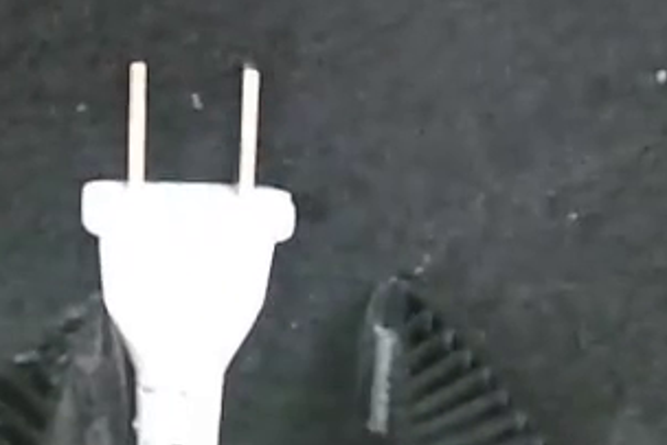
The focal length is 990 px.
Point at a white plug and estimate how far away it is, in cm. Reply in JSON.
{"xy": [185, 244], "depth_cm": 11.2}
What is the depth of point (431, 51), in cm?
11.6
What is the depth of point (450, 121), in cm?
11.9
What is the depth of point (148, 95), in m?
0.12
